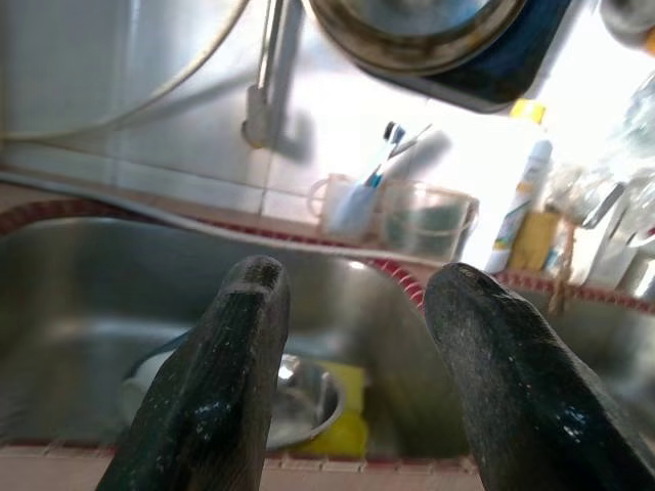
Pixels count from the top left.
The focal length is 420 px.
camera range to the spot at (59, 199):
435 mm
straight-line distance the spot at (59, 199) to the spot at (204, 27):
252 mm
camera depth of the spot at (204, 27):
480 mm
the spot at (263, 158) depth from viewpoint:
544 mm
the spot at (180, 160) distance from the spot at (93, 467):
419 mm
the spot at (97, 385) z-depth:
411 mm
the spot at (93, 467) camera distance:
170 mm
